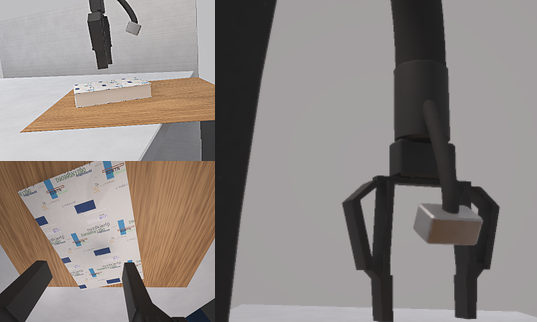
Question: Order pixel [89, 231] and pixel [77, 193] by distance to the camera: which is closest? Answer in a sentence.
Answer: Pixel [77, 193] is in front.

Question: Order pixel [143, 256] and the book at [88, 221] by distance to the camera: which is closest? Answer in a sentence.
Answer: The book at [88, 221] is in front.

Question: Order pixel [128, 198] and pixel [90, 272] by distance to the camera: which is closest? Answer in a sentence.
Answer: Pixel [128, 198] is in front.

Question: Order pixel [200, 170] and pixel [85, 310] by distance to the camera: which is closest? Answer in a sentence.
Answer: Pixel [200, 170] is in front.

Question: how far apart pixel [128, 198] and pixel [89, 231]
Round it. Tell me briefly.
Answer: Around 0.06 m, point to point.

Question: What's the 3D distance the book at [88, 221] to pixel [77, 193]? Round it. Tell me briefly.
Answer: About 0.03 m.

